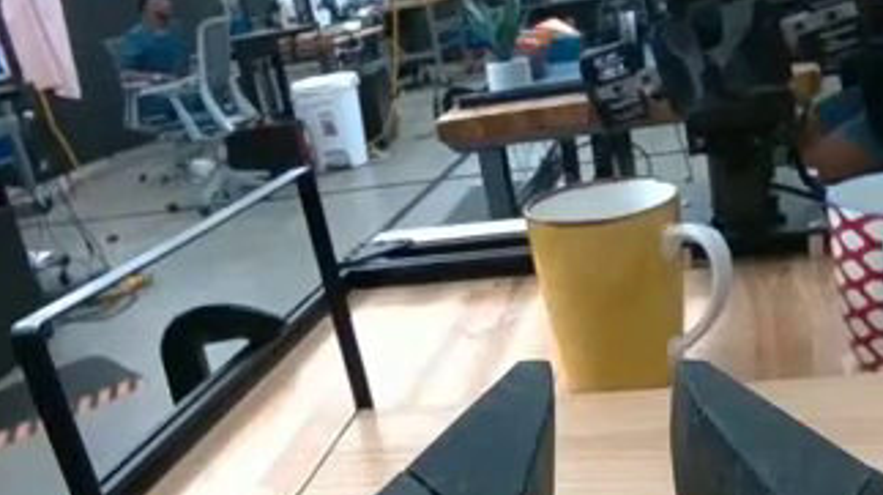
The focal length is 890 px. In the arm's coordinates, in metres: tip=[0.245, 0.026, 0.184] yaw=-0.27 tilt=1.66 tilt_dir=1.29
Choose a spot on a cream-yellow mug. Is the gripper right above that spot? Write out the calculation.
Cream-yellow mug: at (616, 283)
Where the gripper would land: below the image
Gap right in the image: about 0.012 m
Gap up in the image: about 0.372 m
Image right, in the arm's axes = (cos(yaw), sin(yaw)) = (cos(-0.27), sin(-0.27)) = (0.964, -0.267)
Image up, in the arm's axes = (-sin(yaw), cos(yaw)) = (0.267, 0.964)
Move = gap right * image right + gap up * image up = 0.012 * (0.964, -0.267) + 0.372 * (0.267, 0.964) = (0.111, 0.355) m
New position = tip + move = (0.245, 0.026) + (0.111, 0.355) = (0.356, 0.381) m
Distance to move = sqrt(0.111^2 + 0.355^2) = 0.372 m
Lined up (within 0.02 m)? 0.372 >= 0.02, so no
